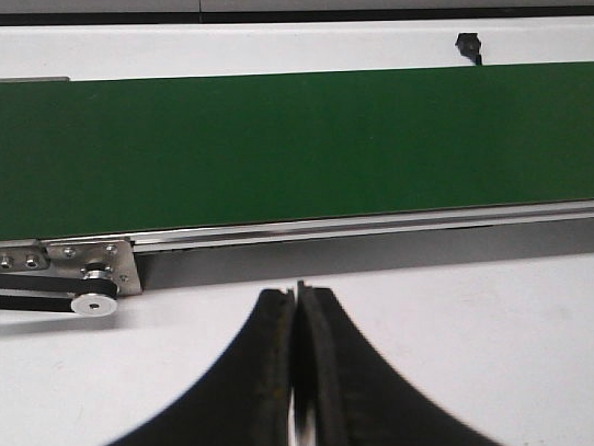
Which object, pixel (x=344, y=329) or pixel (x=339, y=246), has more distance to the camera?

Pixel (x=339, y=246).

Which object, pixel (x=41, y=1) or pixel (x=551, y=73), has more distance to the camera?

Pixel (x=41, y=1).

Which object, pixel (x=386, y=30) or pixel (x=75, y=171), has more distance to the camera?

Pixel (x=386, y=30).

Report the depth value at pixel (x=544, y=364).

377 mm.

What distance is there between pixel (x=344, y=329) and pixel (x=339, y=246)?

328 mm.

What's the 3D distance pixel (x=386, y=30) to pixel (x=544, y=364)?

396 mm.

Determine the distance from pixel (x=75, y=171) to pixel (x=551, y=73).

387 mm.

